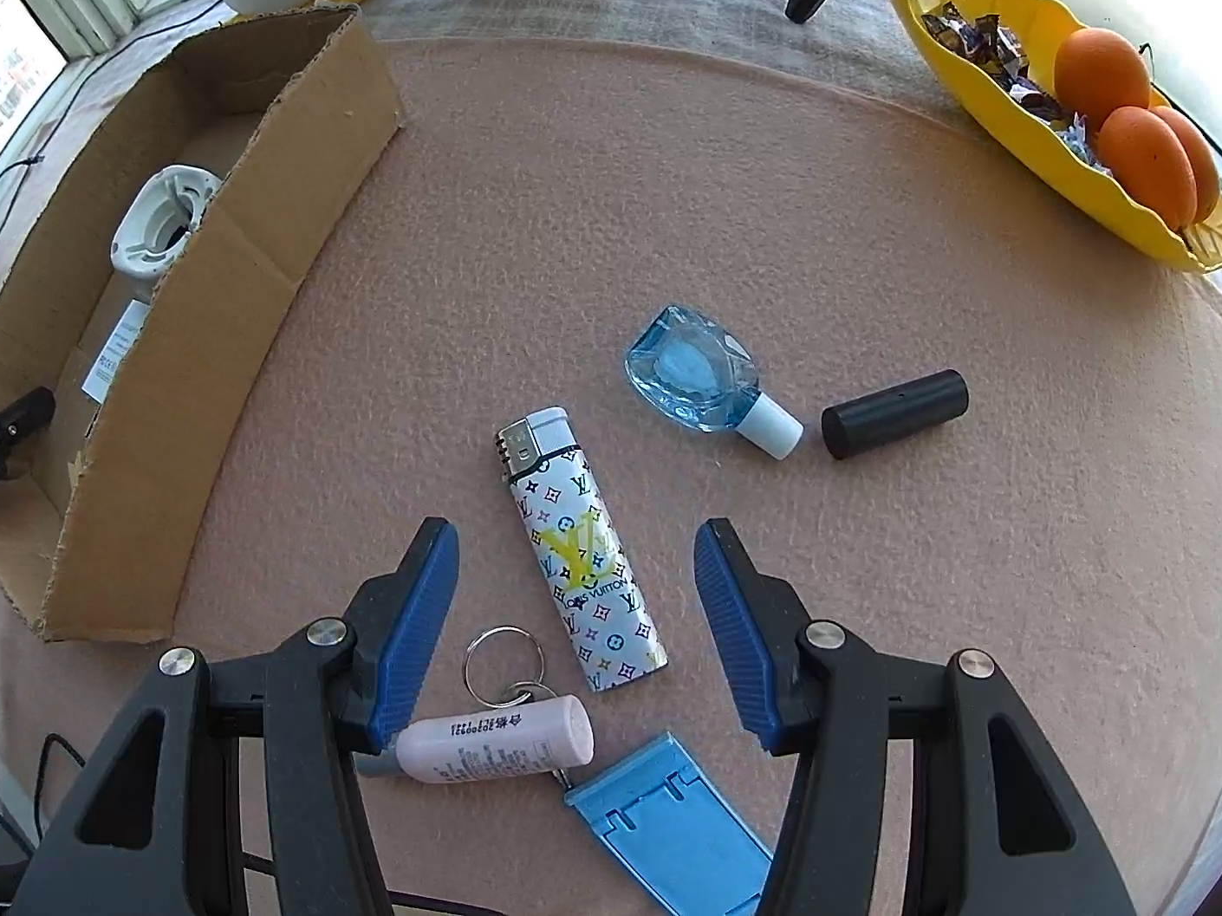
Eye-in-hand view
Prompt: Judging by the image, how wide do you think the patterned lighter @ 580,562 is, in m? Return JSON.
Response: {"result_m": 0.023}

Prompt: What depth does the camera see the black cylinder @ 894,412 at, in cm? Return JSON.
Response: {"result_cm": 14.1}

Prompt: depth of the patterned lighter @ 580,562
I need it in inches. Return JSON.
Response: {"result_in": 5.6}

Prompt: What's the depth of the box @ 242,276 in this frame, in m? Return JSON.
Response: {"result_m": 0.154}

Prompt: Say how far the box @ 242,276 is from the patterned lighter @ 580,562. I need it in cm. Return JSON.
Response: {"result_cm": 14.3}

